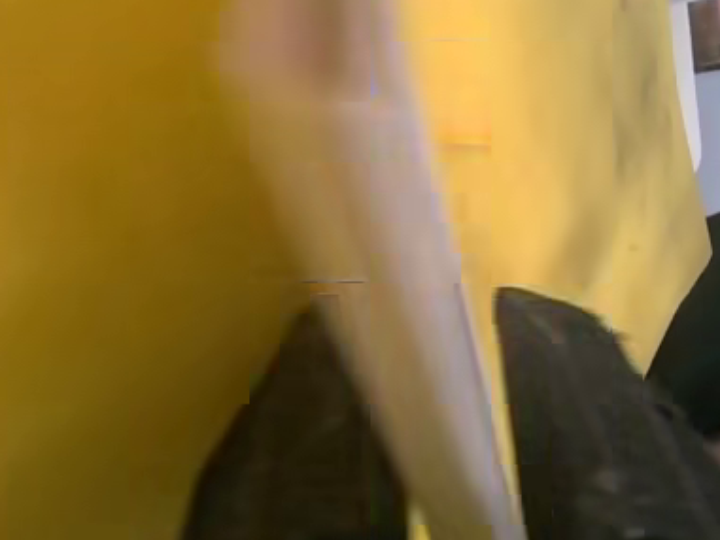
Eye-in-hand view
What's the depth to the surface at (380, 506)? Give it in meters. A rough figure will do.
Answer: roughly 0.06 m
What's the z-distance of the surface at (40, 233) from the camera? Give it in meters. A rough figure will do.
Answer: roughly 0.07 m
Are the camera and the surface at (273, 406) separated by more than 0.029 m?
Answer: yes
